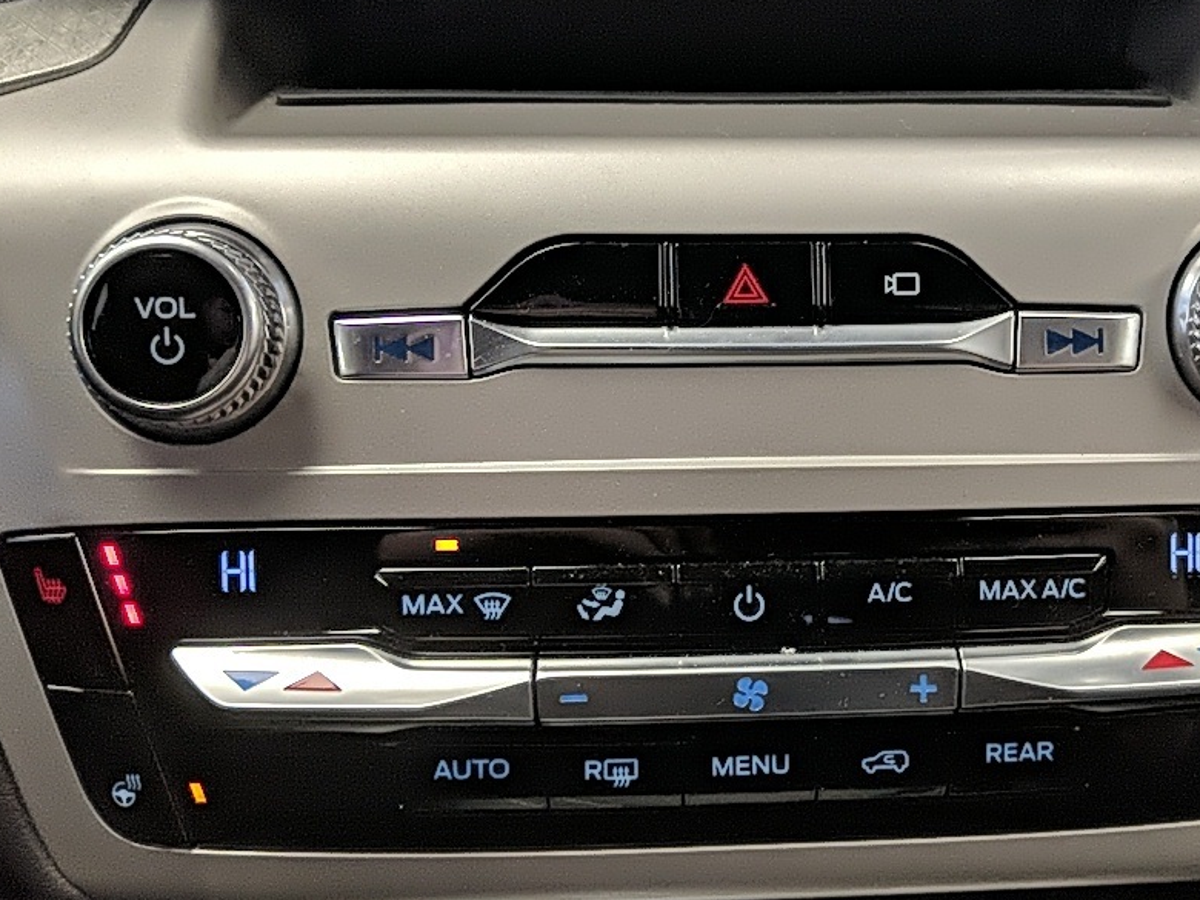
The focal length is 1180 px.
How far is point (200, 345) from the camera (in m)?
0.204
